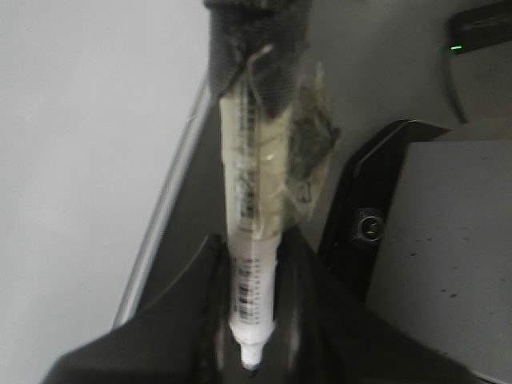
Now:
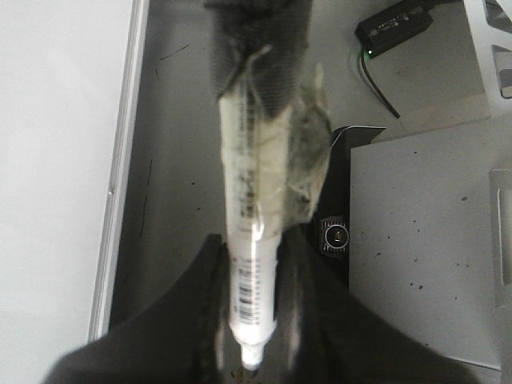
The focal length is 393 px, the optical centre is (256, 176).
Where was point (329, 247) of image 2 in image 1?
[360, 238]
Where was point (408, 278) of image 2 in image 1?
[442, 284]
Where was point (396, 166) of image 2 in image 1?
[457, 168]
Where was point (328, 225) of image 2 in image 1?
[363, 215]
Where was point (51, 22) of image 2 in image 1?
out of view
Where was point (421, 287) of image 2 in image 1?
[454, 295]
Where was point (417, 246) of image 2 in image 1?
[460, 253]
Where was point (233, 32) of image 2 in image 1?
moved
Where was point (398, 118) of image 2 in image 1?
[464, 123]
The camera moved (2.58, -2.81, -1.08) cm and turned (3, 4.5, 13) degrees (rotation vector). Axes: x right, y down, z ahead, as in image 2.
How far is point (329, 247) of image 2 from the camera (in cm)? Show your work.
Same point in image 1: (360, 238)
Lens distortion: small
With the camera's turn undone = (360, 238) rotated by (-3, -4.5, -13) degrees = (342, 236)
Disparity in x = 342 - 329 = 13 px
Pixels from centre = 342 - 256 = 86 px
Depth = (focal length * move right - pixels from centre * move ahead) / disparity = (393 * 2.58 - 86 * (-1.08)) / 13 = (1013.94 - (-92.88)) / 13 = 1106.82 / 13 = 85.1 cm
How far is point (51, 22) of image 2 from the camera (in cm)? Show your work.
Same point in image 1: out of view, so can't triangulate
Depth ~ 29.7 cm
